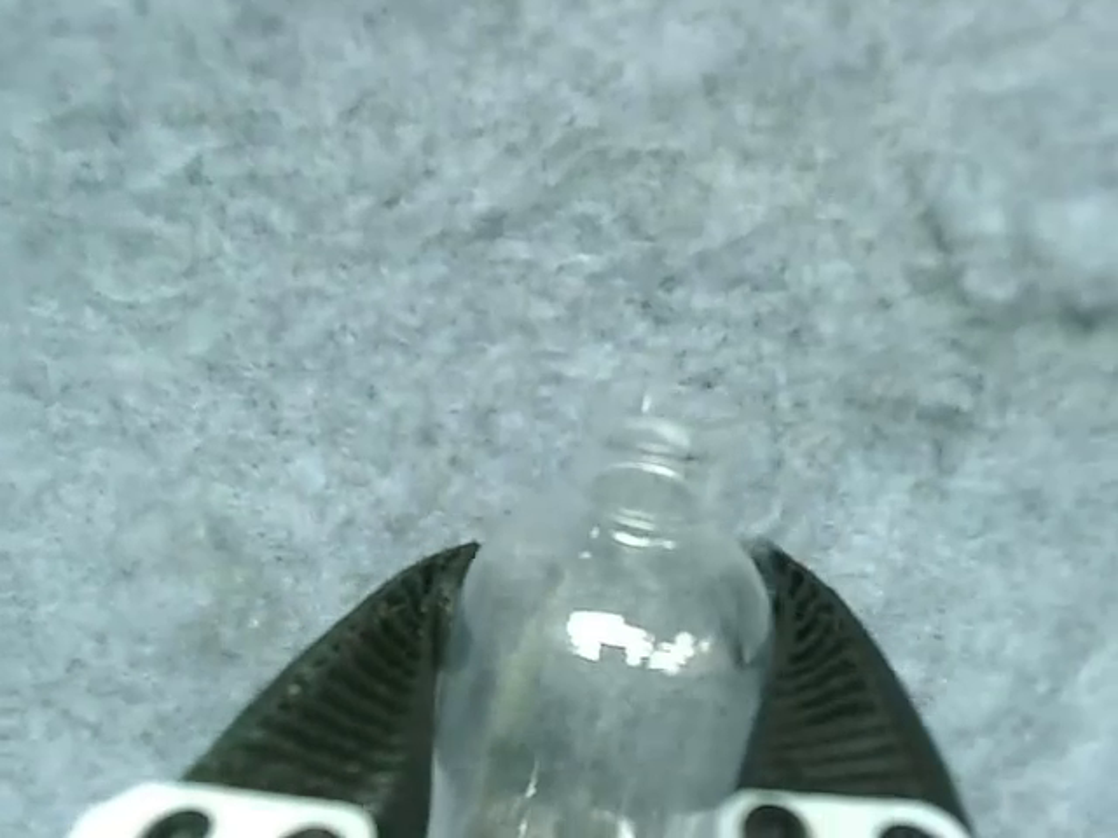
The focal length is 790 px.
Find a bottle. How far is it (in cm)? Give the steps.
Position in the image: (603, 673)
Endpoints: (455, 612), (770, 633)
Size in pixels = √((770 − 455)² + (633 − 612)²) = 316 px
True size ≈ 4.1 cm
Depth = focal length × true size ÷ size in pixels = 790 × 4.1 ÷ 316 = 10.2 cm
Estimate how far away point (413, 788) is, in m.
0.082
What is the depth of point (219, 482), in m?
0.125
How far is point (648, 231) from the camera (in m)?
0.106
